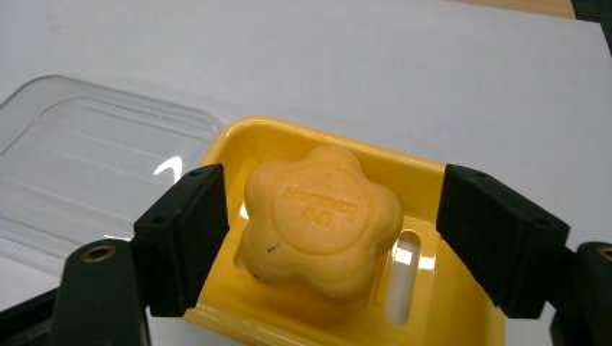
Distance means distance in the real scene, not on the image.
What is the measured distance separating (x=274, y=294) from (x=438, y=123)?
0.14m

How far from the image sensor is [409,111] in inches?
7.95

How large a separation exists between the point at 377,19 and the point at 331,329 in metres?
0.23

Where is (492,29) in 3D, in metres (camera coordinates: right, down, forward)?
(0.149, -0.114, 0.248)

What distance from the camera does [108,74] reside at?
21.9 cm

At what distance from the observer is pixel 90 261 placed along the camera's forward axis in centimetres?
6.1

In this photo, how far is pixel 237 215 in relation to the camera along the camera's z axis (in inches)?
6.03

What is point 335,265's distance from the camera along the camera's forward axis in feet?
0.35

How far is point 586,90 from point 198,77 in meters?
0.27

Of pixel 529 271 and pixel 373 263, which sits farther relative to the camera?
pixel 373 263

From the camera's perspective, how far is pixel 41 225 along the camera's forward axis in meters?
0.16

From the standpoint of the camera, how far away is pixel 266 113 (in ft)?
0.66

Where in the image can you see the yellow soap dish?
(303, 147)

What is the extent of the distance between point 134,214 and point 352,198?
0.12m

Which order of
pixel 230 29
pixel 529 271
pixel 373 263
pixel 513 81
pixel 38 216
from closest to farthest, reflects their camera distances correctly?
pixel 529 271, pixel 373 263, pixel 38 216, pixel 513 81, pixel 230 29

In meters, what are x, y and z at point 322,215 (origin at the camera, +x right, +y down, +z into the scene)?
(0.006, 0.016, 0.114)

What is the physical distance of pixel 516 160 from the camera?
183mm

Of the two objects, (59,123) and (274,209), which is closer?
(274,209)

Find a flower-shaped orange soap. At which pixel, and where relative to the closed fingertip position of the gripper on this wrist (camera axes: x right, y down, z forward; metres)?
(322, 222), offset (-0.003, 0.011, 0.000)
